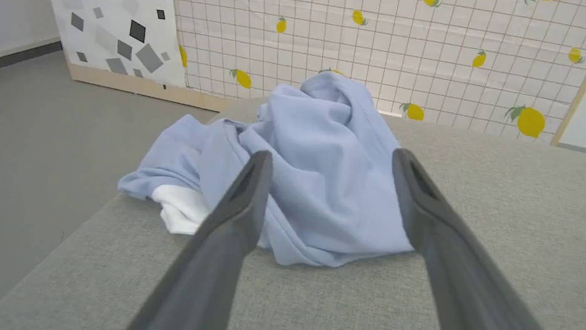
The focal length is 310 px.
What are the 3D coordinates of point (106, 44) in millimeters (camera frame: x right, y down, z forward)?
(-663, -427, 1107)

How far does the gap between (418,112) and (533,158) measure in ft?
1.759

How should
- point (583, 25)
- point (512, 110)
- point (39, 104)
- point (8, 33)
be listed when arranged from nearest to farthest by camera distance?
point (583, 25) < point (512, 110) < point (39, 104) < point (8, 33)

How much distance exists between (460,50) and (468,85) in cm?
10.1

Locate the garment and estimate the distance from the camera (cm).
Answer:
(321, 173), 23.4 cm

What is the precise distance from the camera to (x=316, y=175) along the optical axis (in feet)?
0.761

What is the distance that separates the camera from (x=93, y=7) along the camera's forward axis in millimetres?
1035

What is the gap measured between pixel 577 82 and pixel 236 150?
917 millimetres

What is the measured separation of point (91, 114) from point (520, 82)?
1.325 metres

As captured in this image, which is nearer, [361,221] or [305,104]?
[361,221]

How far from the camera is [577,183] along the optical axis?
32.5 cm

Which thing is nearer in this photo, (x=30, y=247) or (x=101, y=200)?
(x=30, y=247)

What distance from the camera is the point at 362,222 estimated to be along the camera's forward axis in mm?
226

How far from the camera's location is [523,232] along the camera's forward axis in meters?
0.259

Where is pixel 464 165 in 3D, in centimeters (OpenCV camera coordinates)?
(19.8, 0.1, 34.4)

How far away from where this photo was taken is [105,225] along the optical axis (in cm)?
26.9

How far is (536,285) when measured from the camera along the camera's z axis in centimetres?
21.9

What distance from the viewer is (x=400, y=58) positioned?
81.9 centimetres
